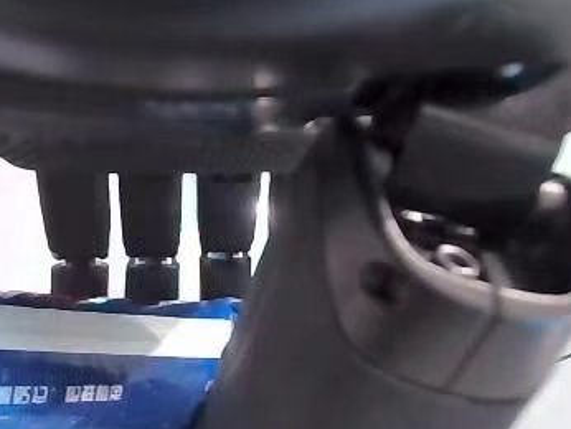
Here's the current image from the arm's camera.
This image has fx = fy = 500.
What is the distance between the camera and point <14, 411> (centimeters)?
roughly 8.0 cm
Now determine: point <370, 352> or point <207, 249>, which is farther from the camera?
point <207, 249>
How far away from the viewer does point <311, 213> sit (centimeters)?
roughly 6.0 cm
